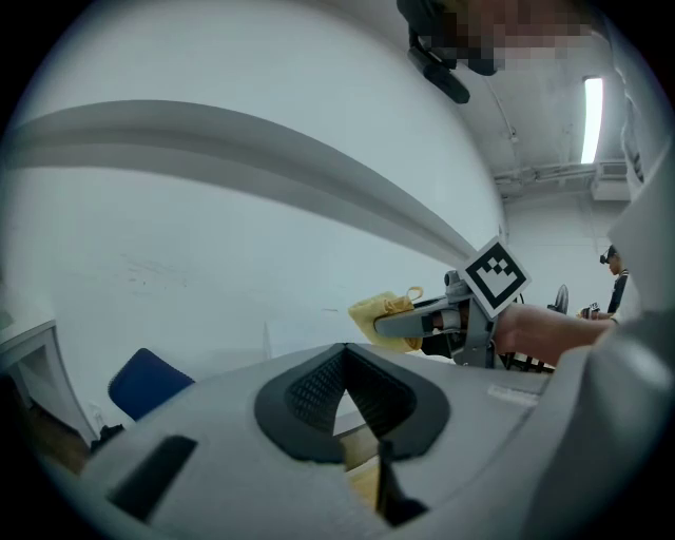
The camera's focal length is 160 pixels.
Going by depth from the camera, is the surface at (349, 235) the nearer one relative to the surface at (243, 242)? no
From the camera's point of view, is the surface at (340, 351) more than 2 inches away? yes
Which object lies further away from the lens, the surface at (353, 232) or the surface at (458, 361)? The surface at (353, 232) is further.
